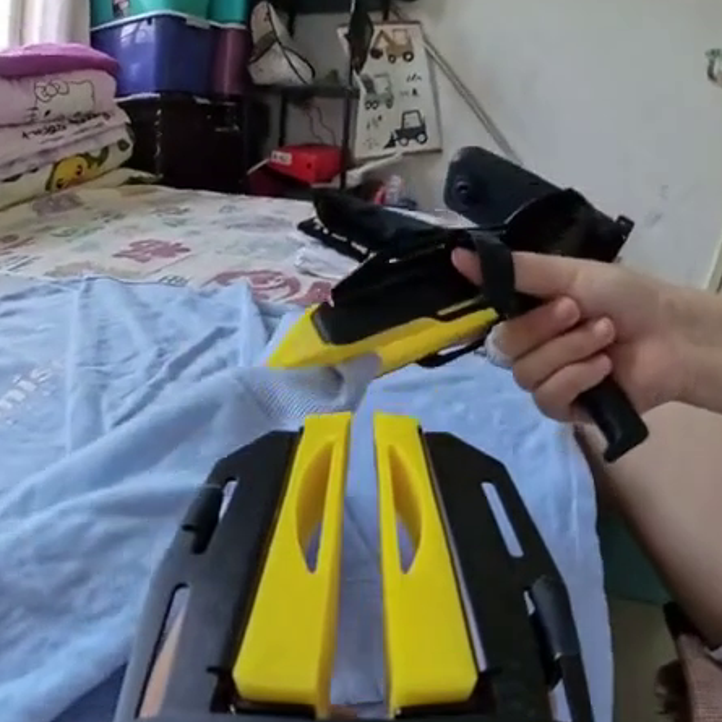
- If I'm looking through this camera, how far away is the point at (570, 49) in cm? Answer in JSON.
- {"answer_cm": 197.1}
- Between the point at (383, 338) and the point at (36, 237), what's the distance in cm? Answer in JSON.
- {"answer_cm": 118.7}
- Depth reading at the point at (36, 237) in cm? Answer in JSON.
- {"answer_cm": 97.6}
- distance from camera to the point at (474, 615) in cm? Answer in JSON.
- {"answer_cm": 6.7}
